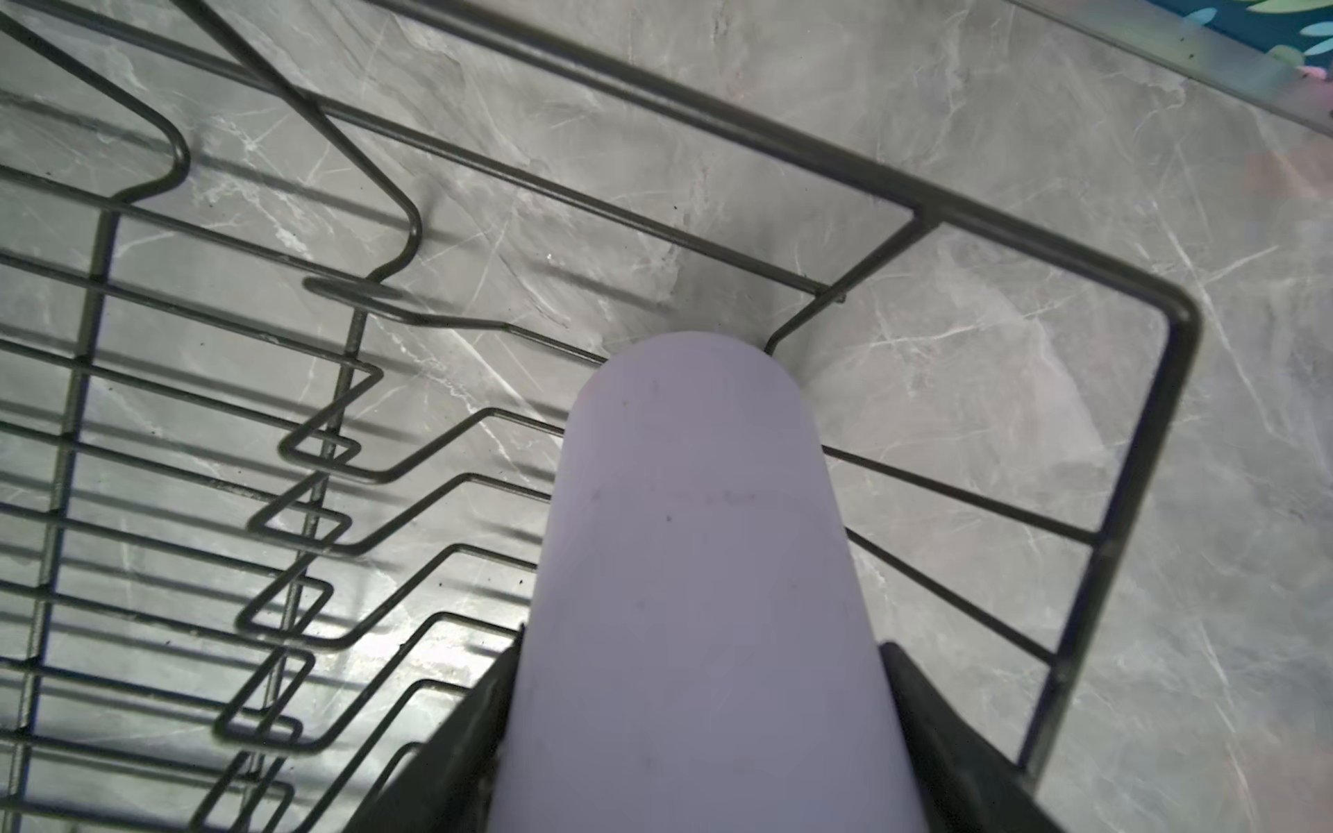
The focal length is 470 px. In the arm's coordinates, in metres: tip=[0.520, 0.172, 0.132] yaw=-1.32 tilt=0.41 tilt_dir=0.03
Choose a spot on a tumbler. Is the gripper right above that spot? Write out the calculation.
Tumbler: pixel (700, 540)
Spot straight below the gripper: (668, 508)
Error right in the image ≈ 0.000 m
Error up in the image ≈ 0.029 m (measured in the arm's xy plane; from this camera angle, the point appears below the landing spot)
Image right, in the arm's axes = (cos(yaw), sin(yaw)) = (cos(-1.32), sin(-1.32)) = (0.248, -0.969)
Image up, in the arm's axes = (-sin(yaw), cos(yaw)) = (0.969, 0.248)
Move = error right · image right + error up · image up = 0.000 · (0.248, -0.969) + 0.029 · (0.969, 0.248) = (0.028, 0.007) m
Goal = tip + move = (0.520, 0.172) + (0.028, 0.007) = (0.548, 0.179) m
Distance to move = √(0.028² + 0.007²) = 0.029 m
Lined up (within 0.02 m)? 0.029 ≥ 0.02, so no
